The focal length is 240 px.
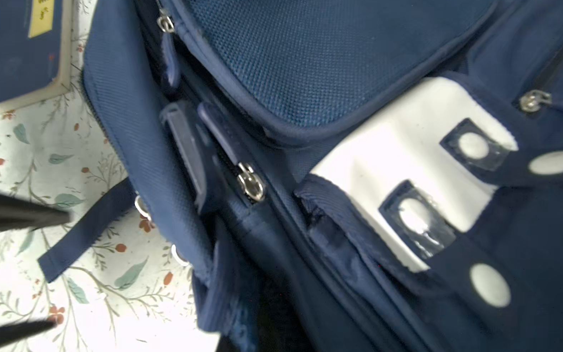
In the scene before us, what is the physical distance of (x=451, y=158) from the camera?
0.122 m

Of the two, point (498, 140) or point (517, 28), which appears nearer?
point (498, 140)

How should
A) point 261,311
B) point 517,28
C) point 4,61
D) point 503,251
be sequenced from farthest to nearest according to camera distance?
point 4,61, point 517,28, point 503,251, point 261,311

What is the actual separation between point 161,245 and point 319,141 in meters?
0.154

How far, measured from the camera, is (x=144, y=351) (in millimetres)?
167

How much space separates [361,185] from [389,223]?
18mm

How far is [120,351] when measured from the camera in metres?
0.167

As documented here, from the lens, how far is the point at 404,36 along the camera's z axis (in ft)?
0.457

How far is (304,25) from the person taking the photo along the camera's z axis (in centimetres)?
12.6

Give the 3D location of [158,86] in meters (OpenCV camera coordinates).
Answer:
(-0.056, -0.038, 0.103)

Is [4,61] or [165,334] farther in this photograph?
[4,61]

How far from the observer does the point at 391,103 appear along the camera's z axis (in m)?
0.128

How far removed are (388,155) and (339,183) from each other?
0.088 feet

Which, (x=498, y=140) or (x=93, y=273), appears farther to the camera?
(x=93, y=273)

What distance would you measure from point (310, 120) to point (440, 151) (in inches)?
2.52

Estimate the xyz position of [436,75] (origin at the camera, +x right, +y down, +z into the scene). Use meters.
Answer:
(0.083, -0.051, 0.141)

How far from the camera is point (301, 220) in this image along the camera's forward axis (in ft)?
0.338

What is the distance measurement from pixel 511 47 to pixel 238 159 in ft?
0.594

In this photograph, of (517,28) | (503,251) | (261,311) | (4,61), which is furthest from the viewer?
(4,61)

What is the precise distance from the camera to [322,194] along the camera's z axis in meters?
0.106

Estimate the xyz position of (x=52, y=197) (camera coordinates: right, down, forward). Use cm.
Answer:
(-21.3, 1.9, 20.0)

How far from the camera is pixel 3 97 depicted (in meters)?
0.223

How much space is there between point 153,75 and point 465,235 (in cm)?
15.2
